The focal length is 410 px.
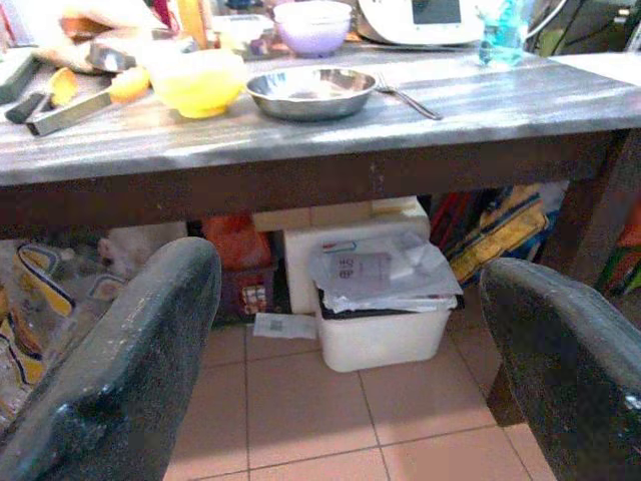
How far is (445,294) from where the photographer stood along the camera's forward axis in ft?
2.874

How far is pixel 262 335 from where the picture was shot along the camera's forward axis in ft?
3.640

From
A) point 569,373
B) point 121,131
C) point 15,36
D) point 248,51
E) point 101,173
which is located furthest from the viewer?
point 15,36

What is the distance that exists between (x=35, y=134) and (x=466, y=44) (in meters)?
0.717

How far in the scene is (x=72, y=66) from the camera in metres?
0.658

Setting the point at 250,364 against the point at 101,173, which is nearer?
the point at 101,173

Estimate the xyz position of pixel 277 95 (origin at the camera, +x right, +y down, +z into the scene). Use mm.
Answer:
(-58, -175, 501)

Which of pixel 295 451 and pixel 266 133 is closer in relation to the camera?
pixel 266 133

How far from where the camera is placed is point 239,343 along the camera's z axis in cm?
109.1

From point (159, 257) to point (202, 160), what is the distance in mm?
332

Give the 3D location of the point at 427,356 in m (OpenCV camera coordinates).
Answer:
(0.255, 0.296, 1.013)

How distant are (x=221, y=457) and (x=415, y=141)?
0.773m

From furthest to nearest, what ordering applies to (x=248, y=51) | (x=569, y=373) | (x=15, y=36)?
(x=15, y=36) > (x=248, y=51) > (x=569, y=373)

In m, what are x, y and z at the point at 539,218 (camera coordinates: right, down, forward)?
(0.454, -0.040, 0.858)

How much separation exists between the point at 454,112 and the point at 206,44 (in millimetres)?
481

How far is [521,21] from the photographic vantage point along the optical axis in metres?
0.615

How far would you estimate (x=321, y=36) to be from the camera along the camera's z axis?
0.706m

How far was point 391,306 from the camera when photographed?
2.848 feet

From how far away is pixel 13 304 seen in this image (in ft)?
2.919

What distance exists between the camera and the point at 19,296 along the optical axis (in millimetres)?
875

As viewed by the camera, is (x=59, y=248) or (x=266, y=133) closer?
(x=266, y=133)

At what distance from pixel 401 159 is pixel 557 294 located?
39.0 cm

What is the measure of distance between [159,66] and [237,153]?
5.38 inches
